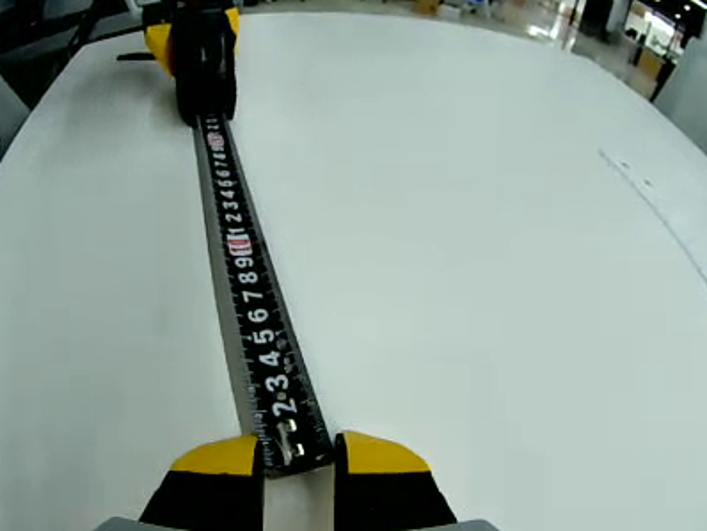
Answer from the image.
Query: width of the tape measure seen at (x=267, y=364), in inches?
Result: 1.1 inches
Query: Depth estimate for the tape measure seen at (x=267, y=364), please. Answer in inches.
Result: 5.3 inches
